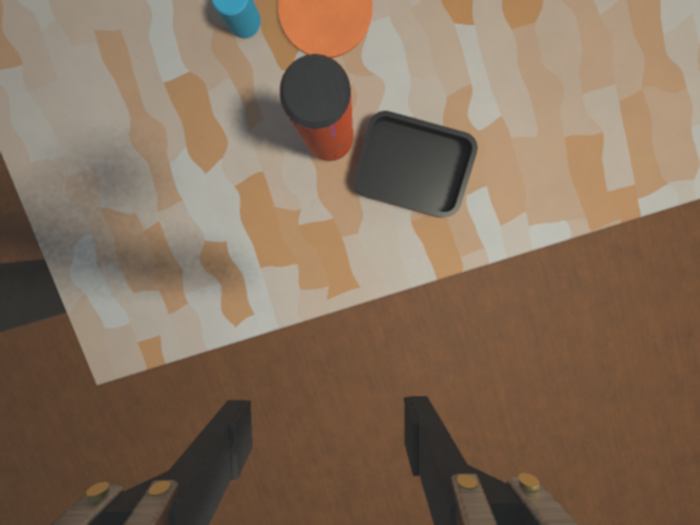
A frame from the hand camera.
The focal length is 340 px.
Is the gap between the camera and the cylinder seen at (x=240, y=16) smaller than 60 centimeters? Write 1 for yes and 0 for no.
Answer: 1
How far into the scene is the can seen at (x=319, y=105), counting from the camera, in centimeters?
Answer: It's roughly 24.5 centimeters from the lens.
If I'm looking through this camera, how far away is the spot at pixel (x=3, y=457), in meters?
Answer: Roughly 1.240 meters.
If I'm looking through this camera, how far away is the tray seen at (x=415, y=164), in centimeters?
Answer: Its depth is about 37.5 centimeters.
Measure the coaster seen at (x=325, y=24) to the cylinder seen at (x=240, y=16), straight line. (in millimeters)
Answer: roughly 88 millimeters
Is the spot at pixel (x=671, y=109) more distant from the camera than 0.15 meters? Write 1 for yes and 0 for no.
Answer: 1
